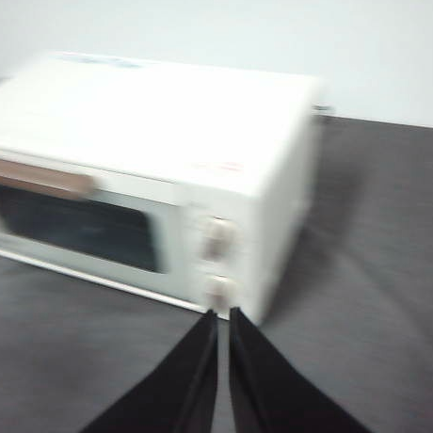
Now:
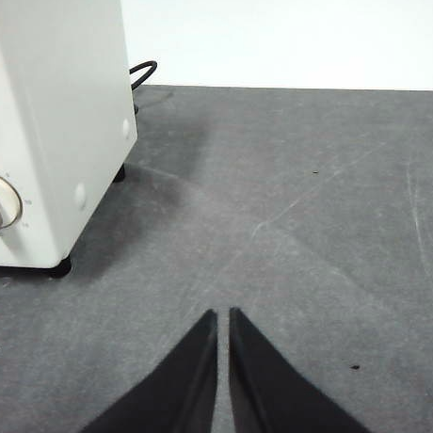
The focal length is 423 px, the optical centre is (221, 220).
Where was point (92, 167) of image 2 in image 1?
[279, 251]
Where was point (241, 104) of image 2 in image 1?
[399, 149]
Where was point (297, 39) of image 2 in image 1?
out of view
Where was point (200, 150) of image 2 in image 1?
[354, 206]
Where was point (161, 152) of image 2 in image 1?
[322, 204]
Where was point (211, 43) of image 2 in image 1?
[381, 85]
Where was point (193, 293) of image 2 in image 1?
[337, 356]
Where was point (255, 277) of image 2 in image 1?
[384, 352]
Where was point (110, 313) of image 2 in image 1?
hidden
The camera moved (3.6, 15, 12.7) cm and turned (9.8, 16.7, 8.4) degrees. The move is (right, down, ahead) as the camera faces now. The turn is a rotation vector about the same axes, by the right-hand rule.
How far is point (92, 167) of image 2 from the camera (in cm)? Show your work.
Match in image 1: (279, 251)
Lens distortion: small
With the camera's turn undone = (279, 251) rotated by (-9.8, -16.7, -8.4) degrees = (164, 326)
Shift in y = 326 - 167 = 159 px
Pixels from centre = 326 - 220 = 106 px
Depth = (focal length · move down - pixels from centre · move ahead) / shift = (423 · 15 - 106 · 12.7) / 159 = (6345 - 1346.2) / 159 = 4998.8 / 159 = 31.4 cm
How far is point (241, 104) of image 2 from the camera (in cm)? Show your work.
Match in image 1: (399, 149)
Lens distortion: small
With the camera's turn undone = (399, 149) rotated by (-9.8, -16.7, -8.4) degrees = (259, 210)
Shift in y = 210 - 104 = 106 px
Pixels from centre = 210 - 220 = -10 px
Depth = (focal length · move down - pixels from centre · move ahead) / shift = (423 · 15 - (-10) · 12.7) / 106 = (6345 - (-127)) / 106 = 6472 / 106 = 61.1 cm
